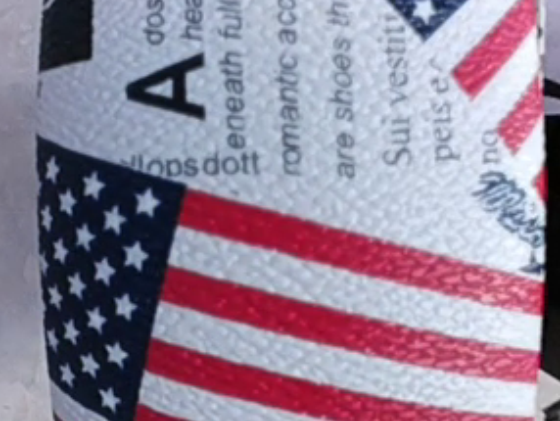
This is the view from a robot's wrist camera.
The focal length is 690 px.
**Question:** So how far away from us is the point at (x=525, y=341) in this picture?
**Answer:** Approximately 73 mm.

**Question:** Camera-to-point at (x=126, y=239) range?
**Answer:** Approximately 71 mm.

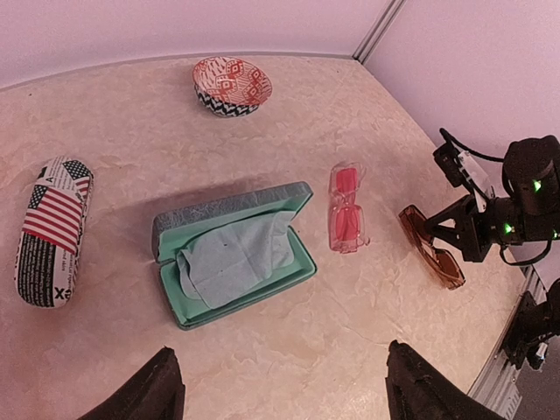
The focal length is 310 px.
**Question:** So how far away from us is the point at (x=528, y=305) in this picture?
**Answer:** Approximately 481 mm.

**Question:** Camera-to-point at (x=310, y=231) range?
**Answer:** Approximately 387 mm.

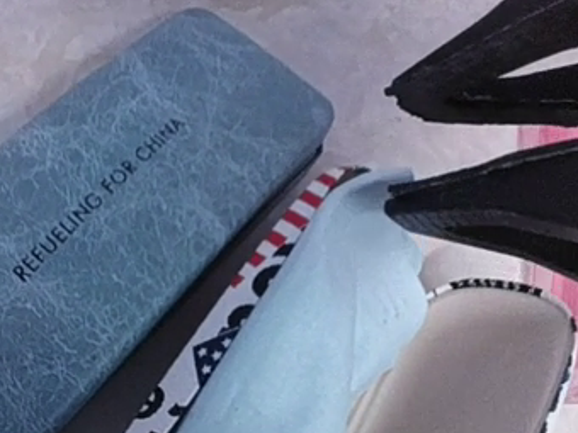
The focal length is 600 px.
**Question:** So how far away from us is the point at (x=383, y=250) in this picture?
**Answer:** Approximately 165 mm.

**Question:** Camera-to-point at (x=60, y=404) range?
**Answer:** Approximately 129 mm.

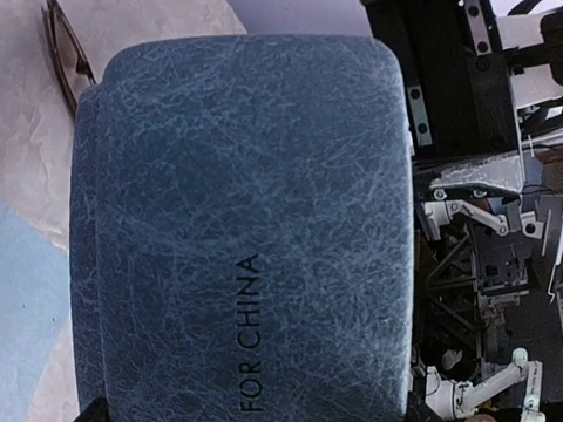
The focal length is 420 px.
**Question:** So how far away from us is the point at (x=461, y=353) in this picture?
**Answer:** Approximately 2989 mm.

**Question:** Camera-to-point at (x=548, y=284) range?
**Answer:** Approximately 625 mm.

